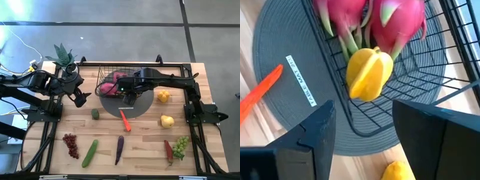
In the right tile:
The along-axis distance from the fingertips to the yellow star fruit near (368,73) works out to 6.8in.
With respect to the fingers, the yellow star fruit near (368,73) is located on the right.
